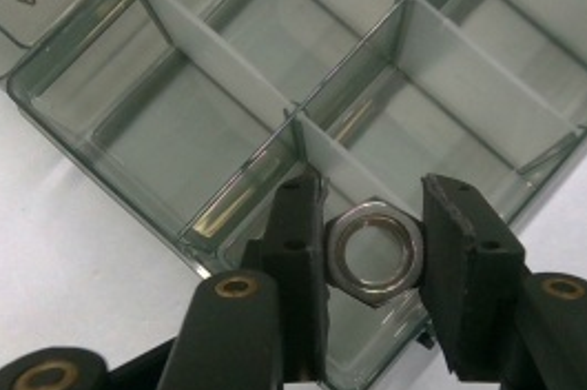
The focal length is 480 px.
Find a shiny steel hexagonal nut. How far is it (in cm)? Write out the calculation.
Location: (382, 286)
Opposite edges: (374, 200), (374, 306)
Apparent size = 306 - 200 = 106 px
Actual size ≈ 2.3 cm
Depth = focal length × actual size / apparent size = 480 × 2.3 / 106 = 10.4 cm
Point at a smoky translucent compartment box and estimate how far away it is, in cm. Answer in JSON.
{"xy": [198, 94], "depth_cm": 17.2}
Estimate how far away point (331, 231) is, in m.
0.10
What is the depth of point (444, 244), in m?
0.09
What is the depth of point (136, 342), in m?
0.16
